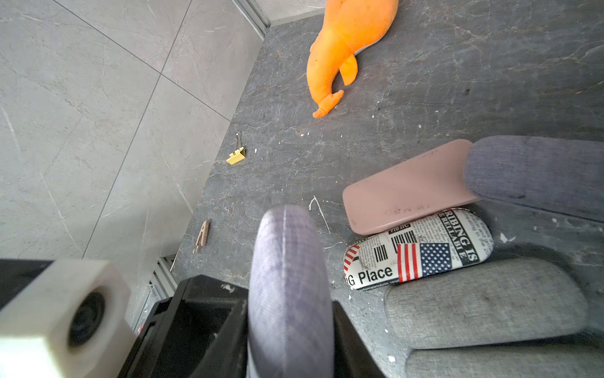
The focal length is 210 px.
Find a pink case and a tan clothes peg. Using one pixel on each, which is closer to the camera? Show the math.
Pink case: at (409, 193), depth ≈ 26.5 cm
Tan clothes peg: at (203, 236), depth ≈ 52.6 cm
Comparison: 26.5 < 52.6
Closer to the camera: pink case
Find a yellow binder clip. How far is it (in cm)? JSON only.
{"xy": [237, 157], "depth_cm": 52.2}
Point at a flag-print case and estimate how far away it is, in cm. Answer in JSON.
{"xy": [417, 252], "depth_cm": 24.0}
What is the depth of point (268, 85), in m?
0.540
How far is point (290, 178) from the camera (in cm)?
42.2
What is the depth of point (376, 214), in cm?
28.3
